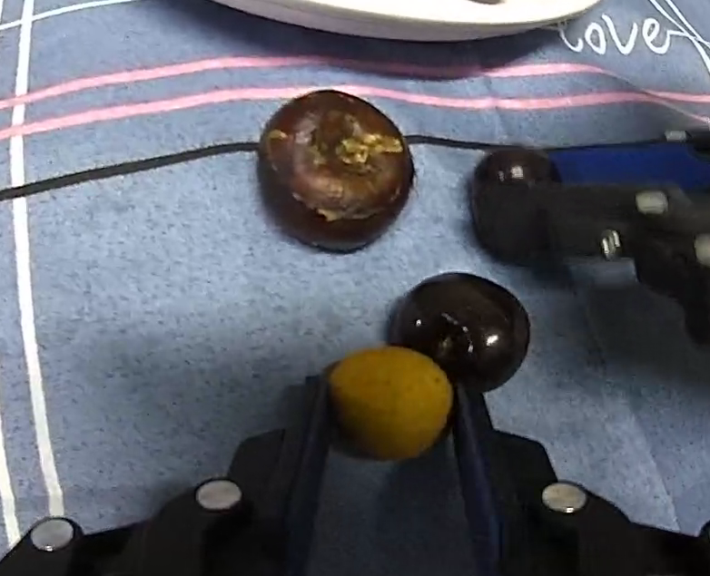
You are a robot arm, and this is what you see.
(1) The surface at (x=259, y=172) or the surface at (x=518, y=443), farther from camera?
Solution: surface at (x=259, y=172)
(2) The surface at (x=164, y=187) or the surface at (x=387, y=353), farther from camera?
Solution: surface at (x=164, y=187)
(3) The surface at (x=598, y=385) or the surface at (x=462, y=364), farther from camera?
Solution: surface at (x=598, y=385)
(4) What distance separates the surface at (x=259, y=172) from the surface at (x=518, y=443) in inches?
Solution: 4
(5) Checking: how far is the surface at (x=164, y=187) from the surface at (x=462, y=364) in inches?
Solution: 4
(6) How far does the surface at (x=347, y=532) lie from the point of view of this shot in inches?
Solution: 5
(7) Distance between the surface at (x=347, y=532) and the surface at (x=598, y=385) please
[inches]
Solution: 3
